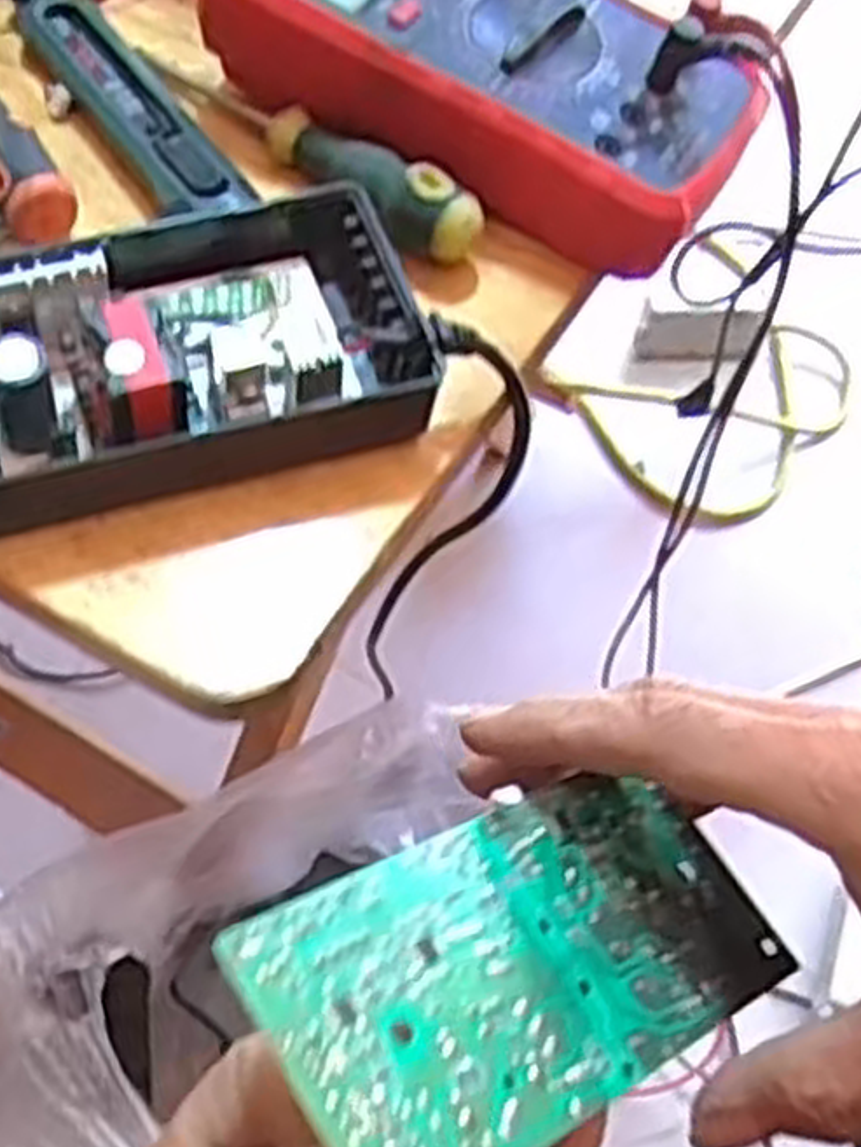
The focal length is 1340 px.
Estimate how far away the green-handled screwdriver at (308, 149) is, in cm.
45.7
